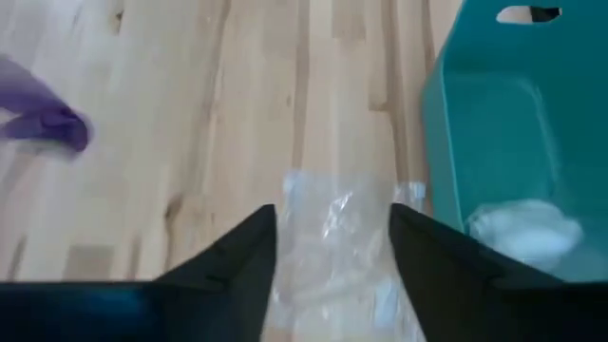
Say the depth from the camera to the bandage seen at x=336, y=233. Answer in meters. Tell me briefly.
About 0.321 meters from the camera.
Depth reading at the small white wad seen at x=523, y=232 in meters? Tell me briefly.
0.265 meters, roughly.
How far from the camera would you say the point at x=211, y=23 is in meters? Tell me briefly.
It's about 0.384 meters away.
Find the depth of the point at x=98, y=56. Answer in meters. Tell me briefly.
It's 0.363 meters away.
